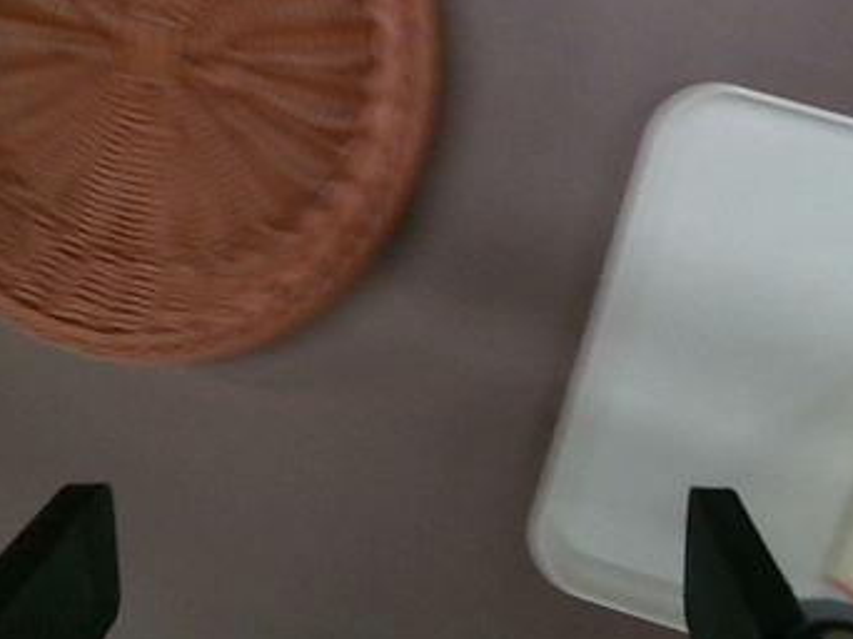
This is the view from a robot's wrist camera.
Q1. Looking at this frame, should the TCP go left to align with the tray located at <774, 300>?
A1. no

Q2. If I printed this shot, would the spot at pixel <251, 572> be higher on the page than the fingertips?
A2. no

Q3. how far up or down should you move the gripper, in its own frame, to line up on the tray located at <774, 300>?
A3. 4.9 centimeters down

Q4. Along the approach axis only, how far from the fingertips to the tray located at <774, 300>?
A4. 28.8 centimeters

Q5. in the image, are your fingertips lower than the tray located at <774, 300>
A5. yes

